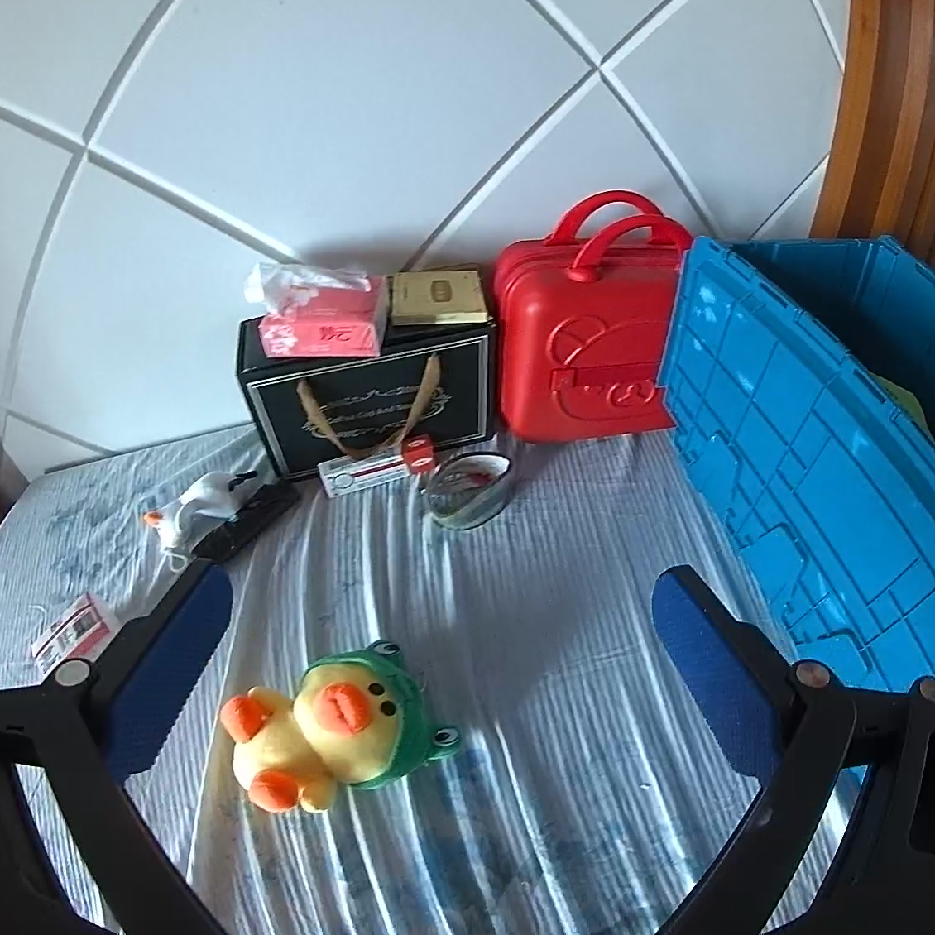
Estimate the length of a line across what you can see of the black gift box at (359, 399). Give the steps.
True size ≈ 29.1 cm
Endpoints: (245, 398), (492, 401)
Size in pixels = sqrt((492 - 245)^2 + (401 - 398)^2) = 247 px
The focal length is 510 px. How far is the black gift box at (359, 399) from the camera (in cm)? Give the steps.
Distance from the camera = focal length * true size / size in pixels = 510 * 29.1 / 247 = 60.1 cm
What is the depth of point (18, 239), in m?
0.43
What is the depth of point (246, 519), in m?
0.56
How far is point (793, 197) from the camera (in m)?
0.67
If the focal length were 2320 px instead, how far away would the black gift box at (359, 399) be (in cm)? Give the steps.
Distance from the camera = focal length * true size / size in pixels = 2320 * 29.1 / 247 = 273.3 cm
